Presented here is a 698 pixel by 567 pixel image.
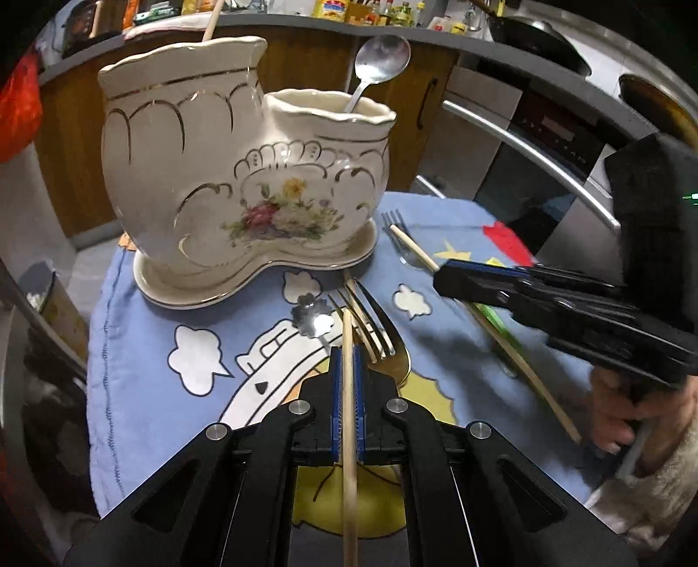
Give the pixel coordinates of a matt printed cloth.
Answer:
(143, 349)

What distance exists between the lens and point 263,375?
5.62 inches

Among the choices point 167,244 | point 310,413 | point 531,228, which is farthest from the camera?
point 531,228

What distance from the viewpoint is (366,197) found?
14.9cm

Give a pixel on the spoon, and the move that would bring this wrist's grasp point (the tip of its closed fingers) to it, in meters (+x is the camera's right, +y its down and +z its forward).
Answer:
[379,60], offset (0.022, -0.201, 0.012)

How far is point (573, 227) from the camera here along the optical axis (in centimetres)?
35.2

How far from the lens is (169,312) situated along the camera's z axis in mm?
148

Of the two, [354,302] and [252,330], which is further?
[354,302]

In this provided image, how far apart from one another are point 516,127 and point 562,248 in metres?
0.253

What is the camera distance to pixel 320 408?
0.081 metres

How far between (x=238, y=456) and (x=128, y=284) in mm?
161

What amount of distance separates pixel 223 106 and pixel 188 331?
0.422ft

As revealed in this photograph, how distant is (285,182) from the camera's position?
4.93 inches

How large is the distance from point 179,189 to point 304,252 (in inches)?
3.84

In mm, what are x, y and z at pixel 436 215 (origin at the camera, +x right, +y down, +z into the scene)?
(99, -83, 288)

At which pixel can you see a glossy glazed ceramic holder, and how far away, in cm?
(244,175), 10.7 cm

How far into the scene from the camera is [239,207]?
0.117 metres

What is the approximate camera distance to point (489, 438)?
60 millimetres

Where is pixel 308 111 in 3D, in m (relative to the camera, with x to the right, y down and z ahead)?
(-0.019, -0.084, 0.107)

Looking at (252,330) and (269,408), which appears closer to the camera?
(269,408)
